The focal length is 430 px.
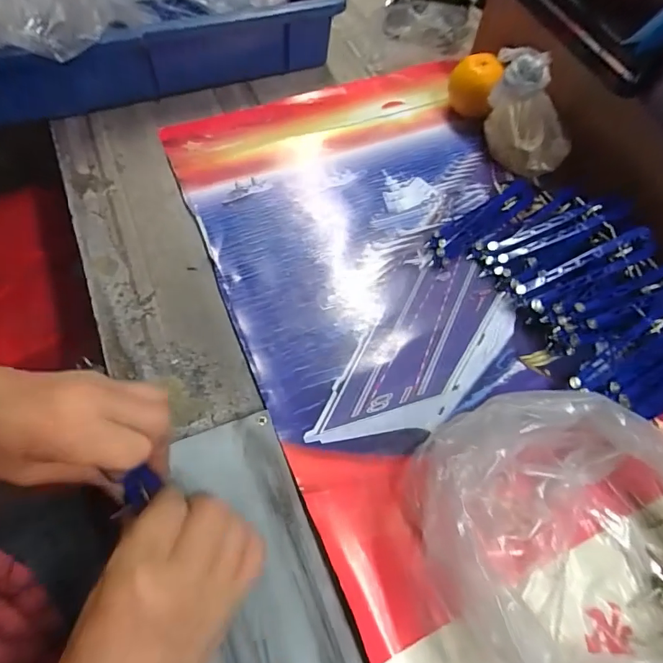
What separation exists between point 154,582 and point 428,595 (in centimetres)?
16.9

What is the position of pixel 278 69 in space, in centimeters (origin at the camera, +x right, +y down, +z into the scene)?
(-6.2, -30.6, 50.1)

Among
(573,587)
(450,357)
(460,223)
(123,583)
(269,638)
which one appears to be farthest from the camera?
(460,223)

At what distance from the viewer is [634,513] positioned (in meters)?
0.298

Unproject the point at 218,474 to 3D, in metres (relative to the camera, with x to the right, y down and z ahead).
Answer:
(-0.075, 0.095, 0.284)

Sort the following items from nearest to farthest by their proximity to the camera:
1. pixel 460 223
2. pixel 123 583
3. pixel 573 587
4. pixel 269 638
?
pixel 123 583, pixel 269 638, pixel 573 587, pixel 460 223

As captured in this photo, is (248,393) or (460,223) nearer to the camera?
(248,393)

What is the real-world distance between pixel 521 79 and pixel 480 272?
0.176 meters

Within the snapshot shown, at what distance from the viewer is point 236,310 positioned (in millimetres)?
355

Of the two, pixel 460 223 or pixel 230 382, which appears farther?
pixel 460 223

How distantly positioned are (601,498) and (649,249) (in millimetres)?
213

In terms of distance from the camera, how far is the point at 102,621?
0.187 meters

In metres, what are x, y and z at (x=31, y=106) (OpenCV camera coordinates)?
(-0.298, -0.224, 0.426)

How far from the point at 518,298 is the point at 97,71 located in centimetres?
45.4

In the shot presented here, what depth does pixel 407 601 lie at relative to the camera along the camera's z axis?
0.268 m

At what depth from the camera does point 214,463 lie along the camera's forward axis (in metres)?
0.287

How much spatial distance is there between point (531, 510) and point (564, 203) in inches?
10.74

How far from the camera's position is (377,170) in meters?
0.444

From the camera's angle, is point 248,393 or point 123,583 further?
point 248,393

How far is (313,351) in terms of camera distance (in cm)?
34.2

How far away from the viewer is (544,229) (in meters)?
0.380

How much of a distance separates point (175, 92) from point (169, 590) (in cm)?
48.9

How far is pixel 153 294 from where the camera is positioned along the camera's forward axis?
362 mm
